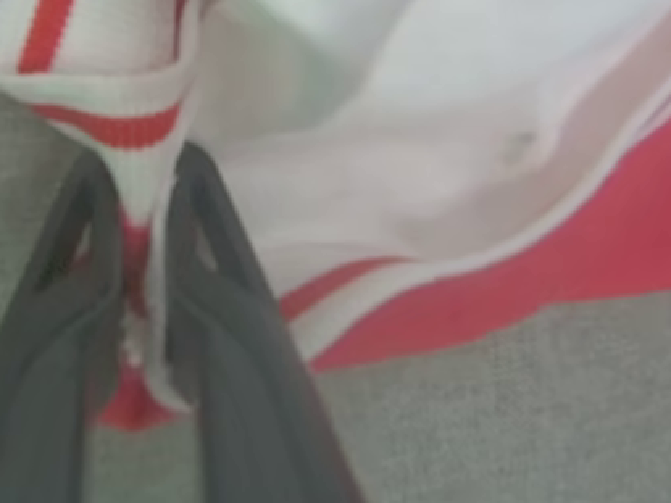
What's the range from the camera to the surface at column 145, row 200 (centimetres)?
9.1 centimetres
Determine whether the surface at column 281, row 382 is positioned farther from the camera than the surface at column 60, row 168. True or false?
false
For the surface at column 210, row 311 and the surface at column 436, row 376, whose distance to the camera is larger?
the surface at column 436, row 376
Distance from the surface at column 145, row 200 to the surface at column 486, row 410 (centimetres)?
9.2 centimetres
Report the point-to-point distance between the surface at column 210, row 311 and the surface at column 586, row 400. Answer in centimetres.
11.5 centimetres
Please report the distance between the lens and the surface at column 486, row 410. Answer in centimetres.
16.1 centimetres
What's the camera depth reading for the surface at column 586, row 400 (centimetres)?
17.4 centimetres
From the surface at column 281, row 382, how far is the surface at column 436, row 376 (centimetres)?
8.5 centimetres
